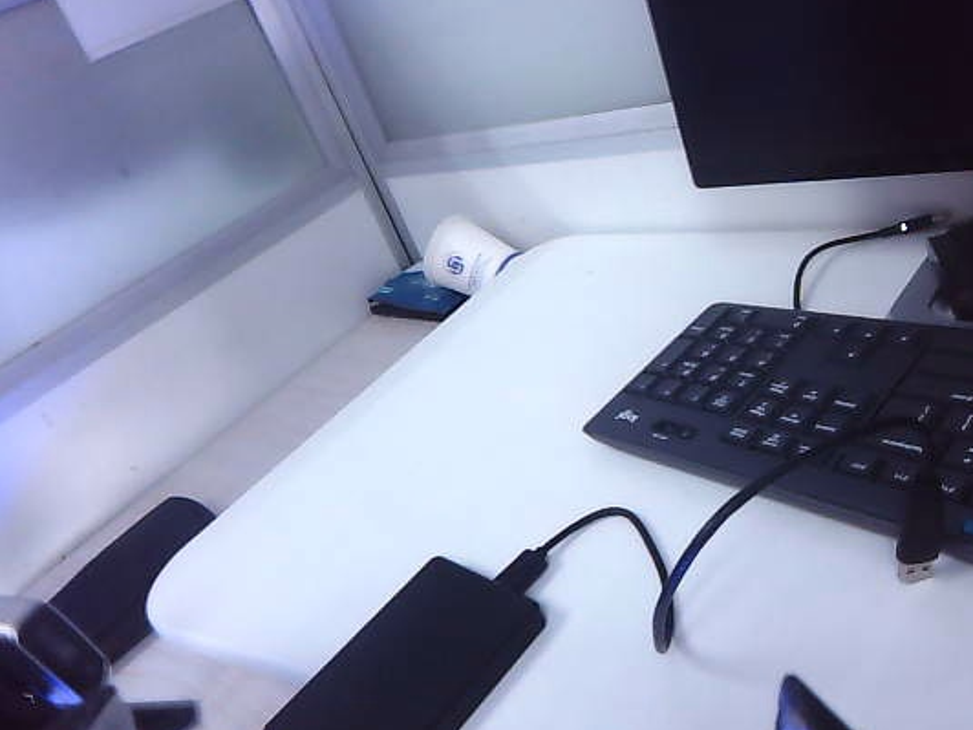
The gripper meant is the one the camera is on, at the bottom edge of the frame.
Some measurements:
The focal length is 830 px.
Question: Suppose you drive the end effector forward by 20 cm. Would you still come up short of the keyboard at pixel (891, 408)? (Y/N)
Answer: Y

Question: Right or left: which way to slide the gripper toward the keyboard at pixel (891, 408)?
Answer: right

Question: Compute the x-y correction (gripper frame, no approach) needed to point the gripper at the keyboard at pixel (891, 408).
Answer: right 17.3 cm, then down 14.2 cm

